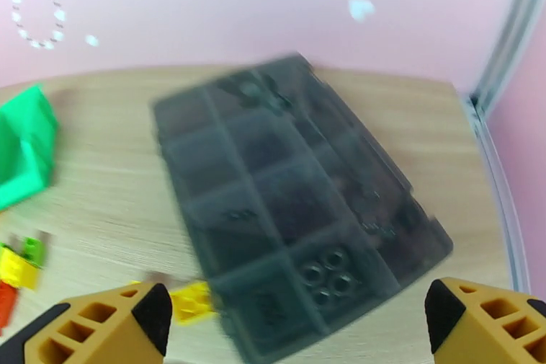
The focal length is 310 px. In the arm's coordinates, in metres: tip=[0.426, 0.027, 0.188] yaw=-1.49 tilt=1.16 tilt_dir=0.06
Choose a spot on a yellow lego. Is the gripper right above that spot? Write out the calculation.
Yellow lego: pixel (191, 300)
Spot straight below the gripper: (292, 332)
Gap right in the image ≈ -0.087 m
Gap up in the image ≈ 0.026 m
Image right, in the arm's axes = (cos(yaw), sin(yaw)) = (cos(-1.49), sin(-1.49)) = (0.081, -0.997)
Image up, in the arm's axes = (-sin(yaw), cos(yaw)) = (0.997, 0.081)
Move = gap right × image right + gap up × image up = -0.087 × (0.081, -0.997) + 0.026 × (0.997, 0.081) = (0.019, 0.089) m
Goal = tip + move = (0.426, 0.027) + (0.019, 0.089) = (0.445, 0.116) m
Length of the move = √(0.019² + 0.089²) = 0.091 m
Lined up (within 0.02 m)? 0.091 ≥ 0.02, so no
